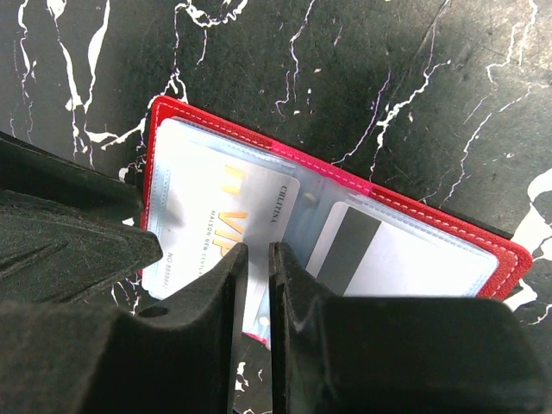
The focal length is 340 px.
<question>camera to point 483,38 distance pls
I need it in centimeters.</question>
<answer>It's about 10.0 cm away.</answer>
<question>For this image, is point 354,159 less than 5.7 cm away from the camera? Return a boolean.</question>
<answer>false</answer>
<question>Check: point 340,153 nearer than 9.5 cm to camera? Return a boolean.</question>
<answer>false</answer>
<question>point 199,341 vs point 285,271, which is further away</question>
<answer>Point 285,271 is more distant.</answer>
